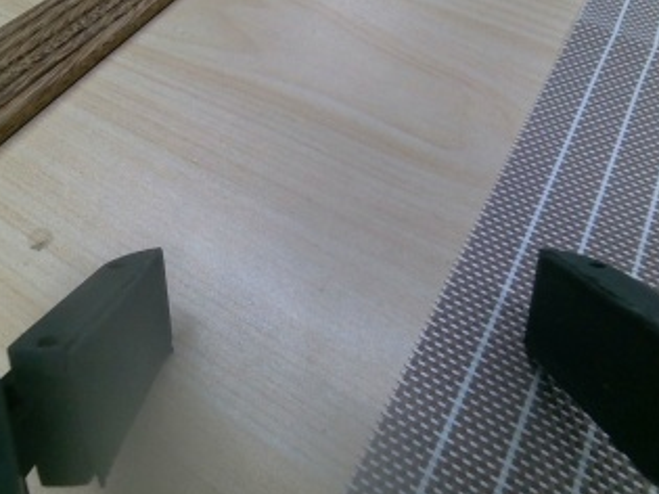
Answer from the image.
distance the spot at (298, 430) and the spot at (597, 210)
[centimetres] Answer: They're about 9.4 cm apart.
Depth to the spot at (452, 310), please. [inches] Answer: 4.2 in, roughly.
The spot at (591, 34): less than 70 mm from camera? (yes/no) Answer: no
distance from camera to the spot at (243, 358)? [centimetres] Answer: About 10.0 cm.
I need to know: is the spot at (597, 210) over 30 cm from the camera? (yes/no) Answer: no
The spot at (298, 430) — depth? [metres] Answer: Roughly 0.093 m from the viewpoint.
